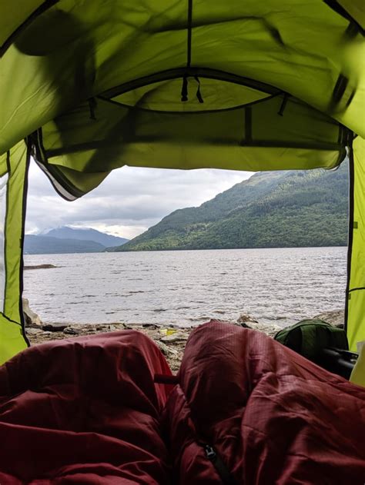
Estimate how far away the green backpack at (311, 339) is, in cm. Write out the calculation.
Edge pixels: (283, 345), (341, 327)
Physical span ≈ 28.8 cm
Span in pixels = √((341 - 283)² + (345 - 327)²) = 61 px
Focal length ≈ 400 px
Distance from the camera = focal length × physical span / span in pixels = 400 × 28.8 / 61 = 188.9 cm
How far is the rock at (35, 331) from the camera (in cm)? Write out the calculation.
Edge pixels: (25, 332), (42, 330)
Physical span ≈ 22.4 cm
Span in pixels = √((42 - 25)² + (332 - 330)²) = 17 px
Distance from the camera = focal length × physical span / span in pixels = 400 × 22.4 / 17 = 527.1 cm
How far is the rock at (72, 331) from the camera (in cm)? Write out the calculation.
Edge pixels: (64, 329), (81, 333)
Physical span ≈ 24.0 cm
Span in pixels = √((81 - 64)² + (333 - 329)²) = 17 px
Distance from the camera = focal length × physical span / span in pixels = 400 × 24.0 / 17 = 564.7 cm
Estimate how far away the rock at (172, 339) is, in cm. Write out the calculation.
Edge pixels: (160, 339), (188, 336)
Physical span ≈ 34.8 cm
Span in pixels = √((188 - 160)² + (339 - 336)²) = 28 px
Distance from the camera = focal length × physical span / span in pixels = 400 × 34.8 / 28 = 497.1 cm
